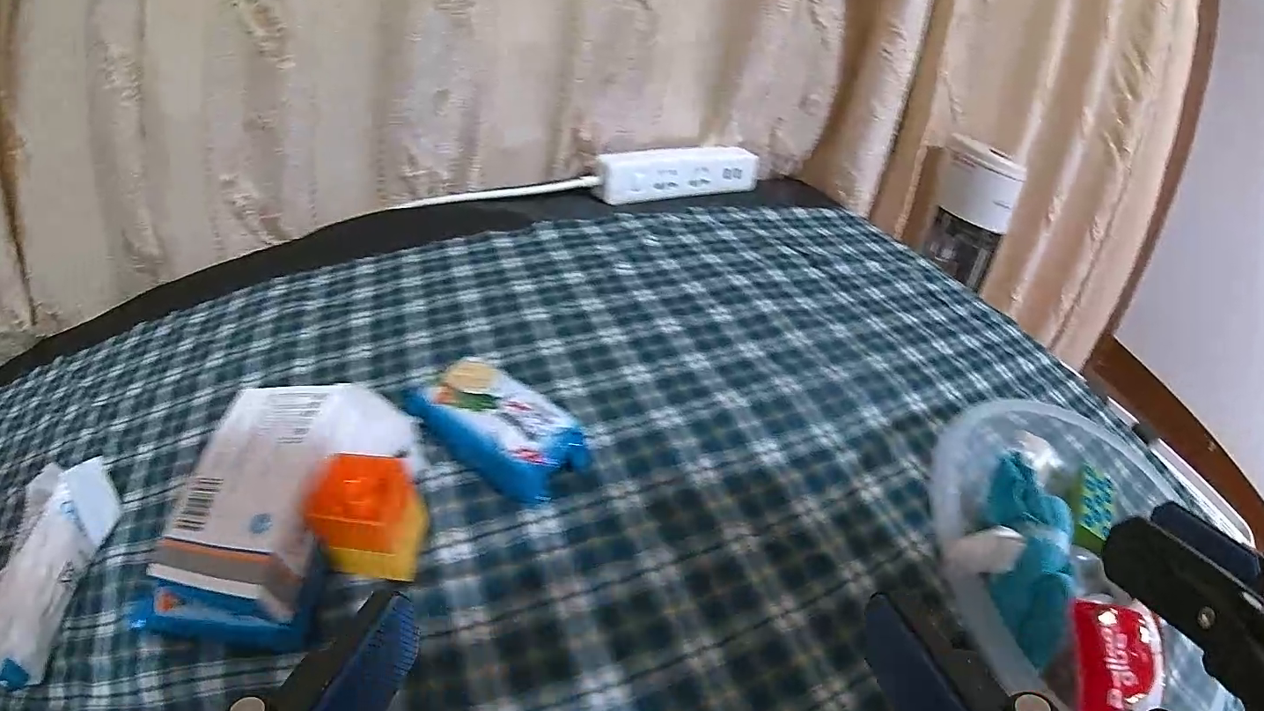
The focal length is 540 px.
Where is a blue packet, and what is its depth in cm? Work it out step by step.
Pixel: (499, 425)
Edge pixels: (468, 466), (529, 387)
Size in the image = sqrt((529 - 468)^2 + (466 - 387)^2) = 100 px
Real size: about 4.7 cm
Distance = focal length * real size / size in the image = 540 * 4.7 / 100 = 25.4 cm
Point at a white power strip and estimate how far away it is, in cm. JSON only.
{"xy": [641, 175], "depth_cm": 48.2}
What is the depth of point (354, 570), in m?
0.190
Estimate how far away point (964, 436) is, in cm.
23.8
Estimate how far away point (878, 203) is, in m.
0.622
